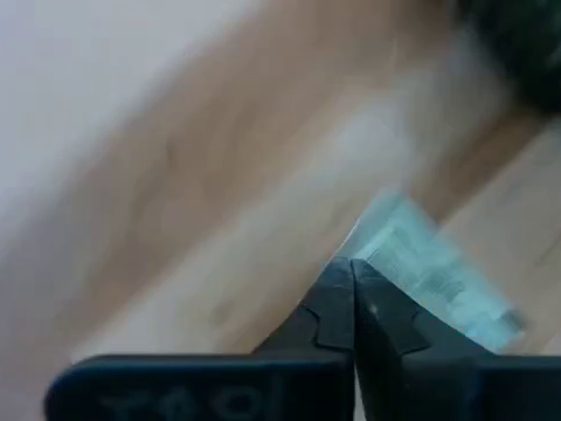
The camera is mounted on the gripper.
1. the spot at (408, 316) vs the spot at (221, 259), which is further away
the spot at (221, 259)
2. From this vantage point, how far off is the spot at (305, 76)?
4.5 in
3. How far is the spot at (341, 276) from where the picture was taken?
3.7 in
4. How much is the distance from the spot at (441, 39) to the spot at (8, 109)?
5.0 in
